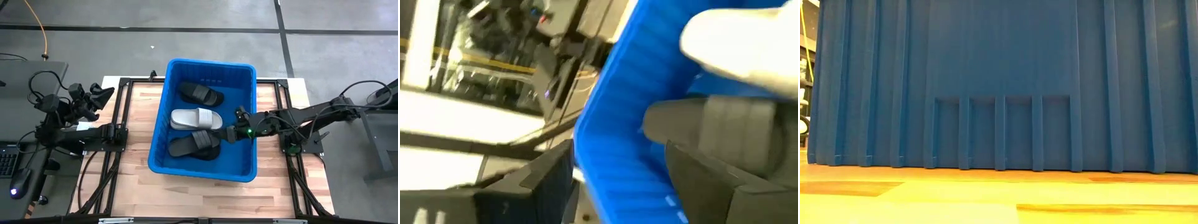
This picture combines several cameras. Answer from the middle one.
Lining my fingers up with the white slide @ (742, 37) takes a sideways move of 6.5 in to the right.
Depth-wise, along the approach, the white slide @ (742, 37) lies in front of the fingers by 6.8 in.
